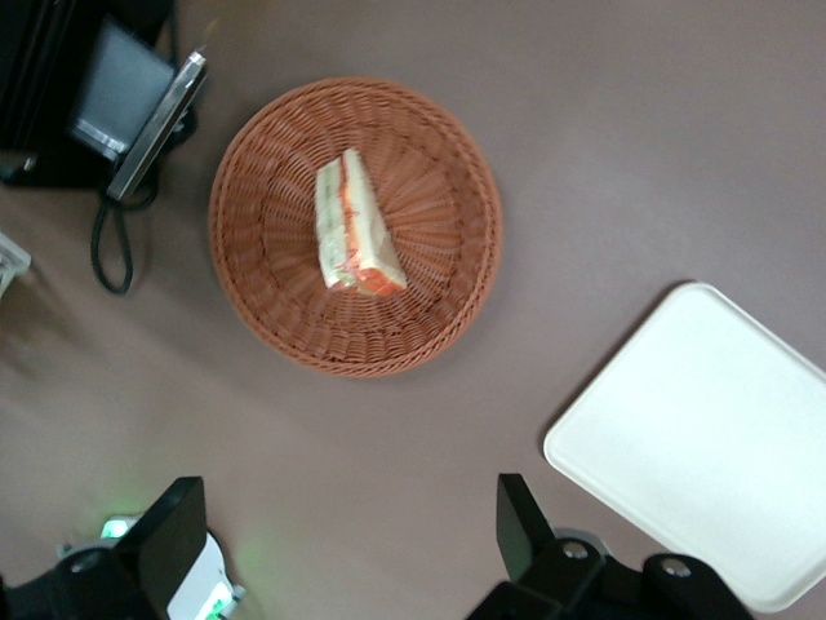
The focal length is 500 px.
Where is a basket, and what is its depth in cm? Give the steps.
Location: (258, 155)
Endpoints: (355, 78), (355, 376)
Apparent size = 376 - 78 = 298 px
Real size: about 29.4 cm
Distance from the camera = focal length * real size / apparent size = 500 * 29.4 / 298 = 49.3 cm
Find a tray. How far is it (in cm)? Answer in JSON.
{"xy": [702, 441], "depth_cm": 57.7}
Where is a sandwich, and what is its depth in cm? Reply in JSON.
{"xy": [351, 229], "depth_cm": 44.9}
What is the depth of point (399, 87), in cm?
46.4
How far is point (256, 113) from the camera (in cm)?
47.9
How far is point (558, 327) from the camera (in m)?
0.56
